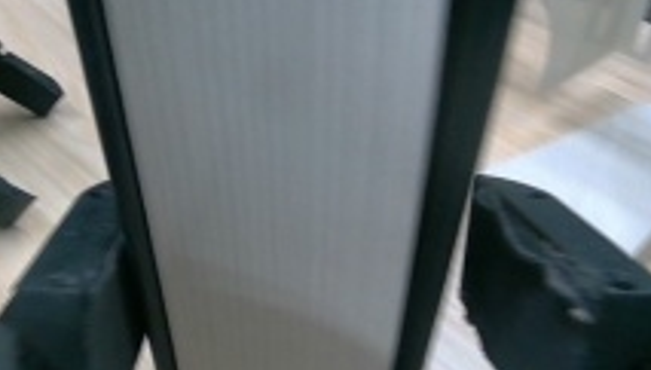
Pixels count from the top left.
Input: Estimate the true distance between the spot at (649, 136) and the spot at (50, 129).
Options: 23 centimetres | 33 centimetres | 48 centimetres | 16 centimetres
Output: 33 centimetres
Input: Find the depth of the spot at (310, 71).
Options: 4 centimetres | 6 centimetres
Output: 6 centimetres
Input: How far away does the spot at (50, 129) sit from the point where this was shot?
Options: 72 centimetres | 37 centimetres
Output: 37 centimetres
Input: Straight-line distance, the spot at (4, 117) to the spot at (429, 215)?
Options: 167 centimetres | 354 centimetres | 79 centimetres | 37 centimetres
Output: 37 centimetres
Input: depth from camera for the spot at (4, 117)
Options: 17 centimetres | 25 centimetres | 38 centimetres | 57 centimetres
Output: 38 centimetres
Input: Could you estimate how far the spot at (429, 215) is from the camera?
Options: 14 centimetres | 7 centimetres | 4 centimetres | 2 centimetres
Output: 7 centimetres
Input: How far are the spot at (310, 71) and the spot at (80, 279) from each other?
Options: 5 centimetres | 1 centimetre | 2 centimetres | 3 centimetres
Output: 3 centimetres
